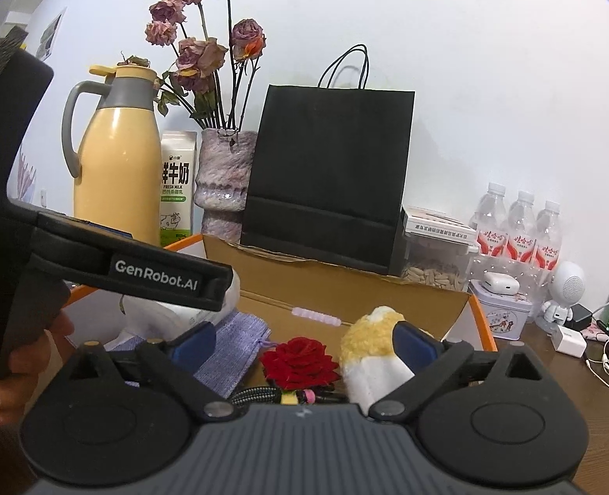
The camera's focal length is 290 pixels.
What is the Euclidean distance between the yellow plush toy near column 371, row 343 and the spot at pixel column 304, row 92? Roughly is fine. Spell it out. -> Forty centimetres
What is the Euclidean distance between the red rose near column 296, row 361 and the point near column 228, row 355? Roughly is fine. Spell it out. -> Five centimetres
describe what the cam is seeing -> A black gripper is in front of an open box of mixed items on a table, with a jug, a vase, a paper bag and bottles behind it.
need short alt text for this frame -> Gripper facing an open box of assorted items on a cluttered table.
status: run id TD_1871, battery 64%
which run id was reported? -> The run id is TD_1871.
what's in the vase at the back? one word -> Flowers
